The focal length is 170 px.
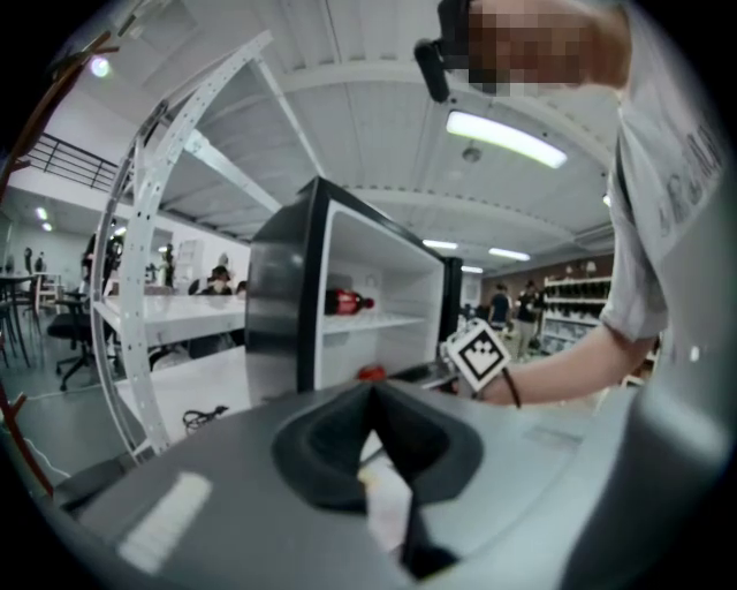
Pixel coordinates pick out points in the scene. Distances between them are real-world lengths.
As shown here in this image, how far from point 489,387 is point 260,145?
1.206 meters

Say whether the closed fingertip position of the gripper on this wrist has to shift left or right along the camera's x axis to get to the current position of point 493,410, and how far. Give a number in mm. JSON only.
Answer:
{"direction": "right", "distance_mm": 41}

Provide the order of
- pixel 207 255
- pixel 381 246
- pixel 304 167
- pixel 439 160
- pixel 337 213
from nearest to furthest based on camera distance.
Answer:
pixel 337 213
pixel 381 246
pixel 304 167
pixel 439 160
pixel 207 255

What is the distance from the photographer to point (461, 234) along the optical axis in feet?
10.503

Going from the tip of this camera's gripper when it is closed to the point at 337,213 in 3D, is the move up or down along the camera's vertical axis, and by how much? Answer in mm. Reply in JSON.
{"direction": "up", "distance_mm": 154}

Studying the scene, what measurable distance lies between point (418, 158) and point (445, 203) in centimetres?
85.7

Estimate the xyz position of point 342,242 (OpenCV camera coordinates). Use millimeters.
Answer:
(-49, -99, 318)

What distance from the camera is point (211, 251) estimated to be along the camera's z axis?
2.665 metres

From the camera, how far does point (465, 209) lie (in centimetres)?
224.6

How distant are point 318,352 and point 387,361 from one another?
41.4 centimetres

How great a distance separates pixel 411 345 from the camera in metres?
0.499

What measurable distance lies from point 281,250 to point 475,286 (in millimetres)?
4775

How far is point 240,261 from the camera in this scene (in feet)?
10.122

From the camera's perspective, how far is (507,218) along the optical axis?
2186mm

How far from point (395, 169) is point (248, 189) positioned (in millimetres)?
2060

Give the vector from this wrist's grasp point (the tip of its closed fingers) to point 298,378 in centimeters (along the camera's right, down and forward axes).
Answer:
(-8.4, 3.8, 6.2)

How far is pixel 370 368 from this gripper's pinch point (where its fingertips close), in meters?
0.455

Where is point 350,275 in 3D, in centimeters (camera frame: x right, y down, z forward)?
(-5.0, -5.2, 47.9)

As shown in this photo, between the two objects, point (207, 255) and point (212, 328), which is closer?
point (212, 328)

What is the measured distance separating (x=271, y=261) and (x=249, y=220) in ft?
2.048

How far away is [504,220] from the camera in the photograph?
7.534 feet

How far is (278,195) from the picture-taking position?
3.630 feet

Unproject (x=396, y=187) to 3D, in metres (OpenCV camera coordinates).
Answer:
(0.402, -1.540, 2.243)

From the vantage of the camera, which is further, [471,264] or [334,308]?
[471,264]

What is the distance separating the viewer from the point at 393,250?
345 millimetres

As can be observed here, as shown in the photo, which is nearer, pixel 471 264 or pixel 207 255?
pixel 207 255

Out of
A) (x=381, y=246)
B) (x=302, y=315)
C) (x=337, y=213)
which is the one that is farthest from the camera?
(x=381, y=246)
